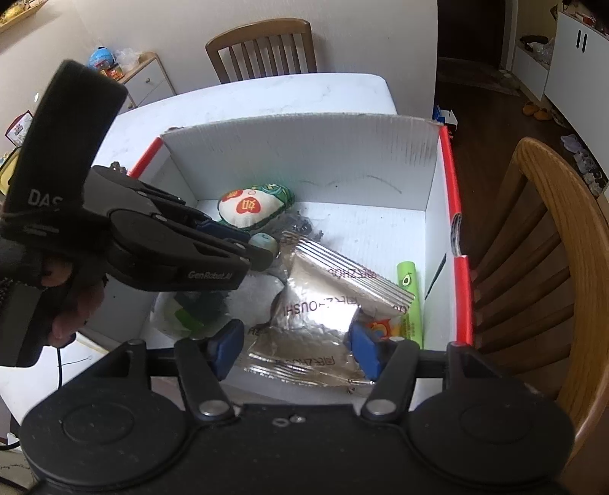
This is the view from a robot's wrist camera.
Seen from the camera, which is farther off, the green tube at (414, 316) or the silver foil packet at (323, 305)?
green tube

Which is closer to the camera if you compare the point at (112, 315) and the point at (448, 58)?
point at (112, 315)

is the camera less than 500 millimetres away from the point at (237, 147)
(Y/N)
Y

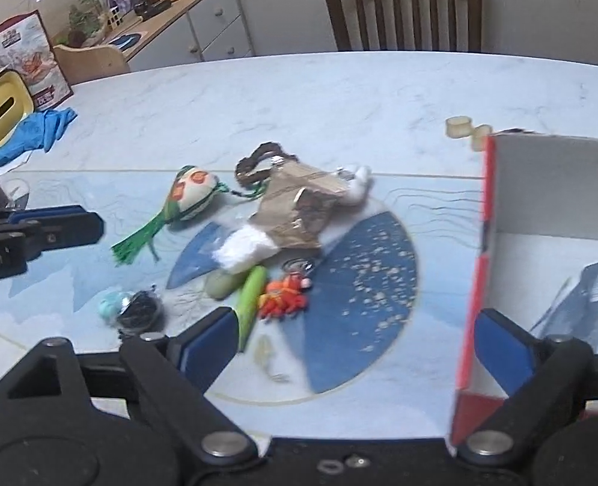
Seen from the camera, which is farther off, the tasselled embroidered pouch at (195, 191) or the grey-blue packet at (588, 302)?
tasselled embroidered pouch

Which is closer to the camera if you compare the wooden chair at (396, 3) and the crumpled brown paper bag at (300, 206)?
crumpled brown paper bag

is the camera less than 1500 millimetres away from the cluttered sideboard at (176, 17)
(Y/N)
Y

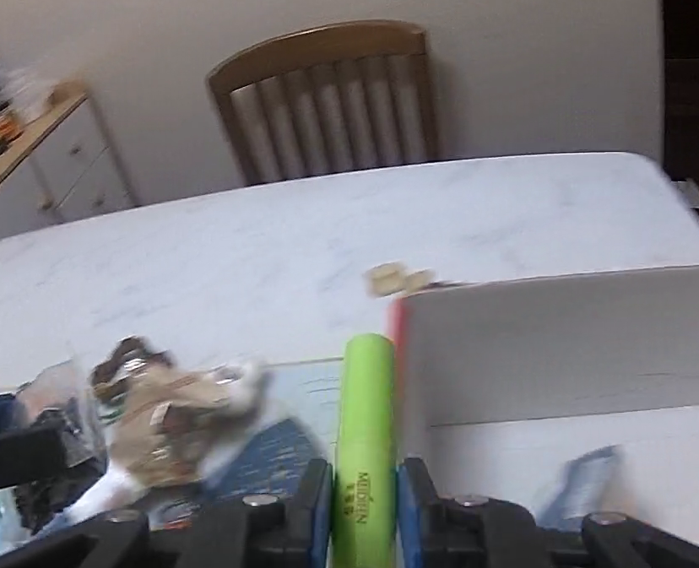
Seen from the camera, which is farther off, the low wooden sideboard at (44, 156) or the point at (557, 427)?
low wooden sideboard at (44, 156)

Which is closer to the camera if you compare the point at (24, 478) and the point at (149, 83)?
point at (24, 478)

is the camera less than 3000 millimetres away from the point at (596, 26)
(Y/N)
Y

